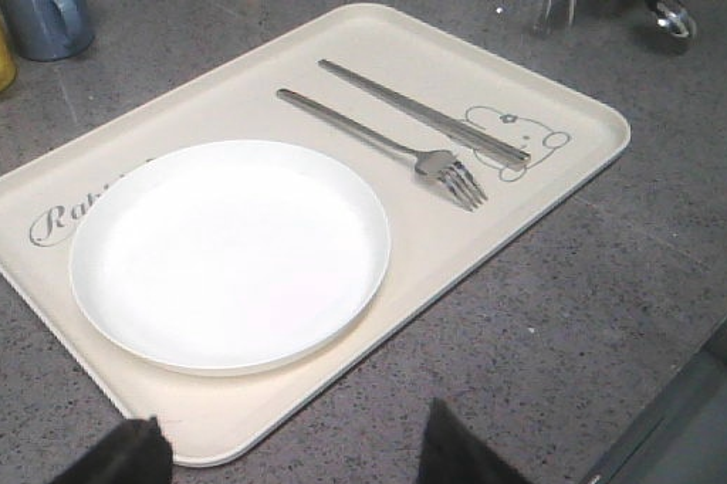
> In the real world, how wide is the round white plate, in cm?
18.1 centimeters
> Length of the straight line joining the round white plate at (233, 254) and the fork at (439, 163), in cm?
14.6 centimeters
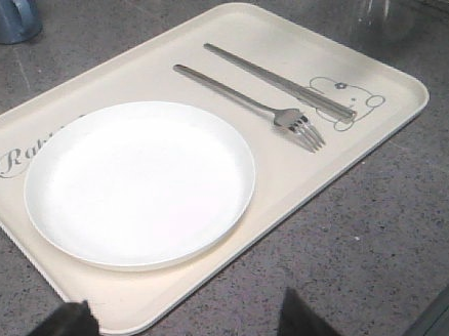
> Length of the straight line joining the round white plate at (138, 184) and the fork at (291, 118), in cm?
14.9 centimeters
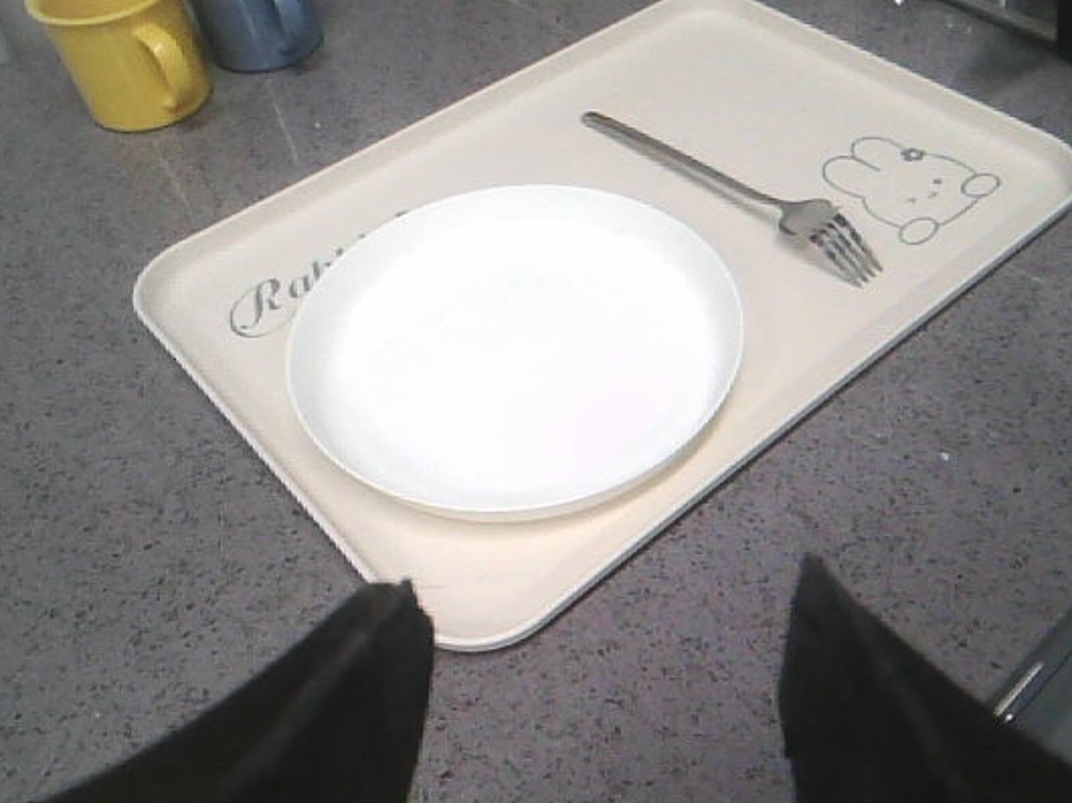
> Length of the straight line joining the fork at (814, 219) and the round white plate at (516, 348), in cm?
14.7 centimeters
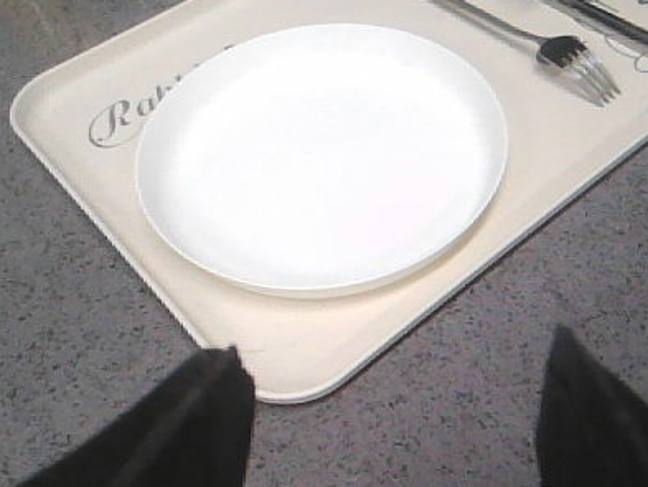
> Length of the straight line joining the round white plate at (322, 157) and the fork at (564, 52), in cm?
14.6 centimeters
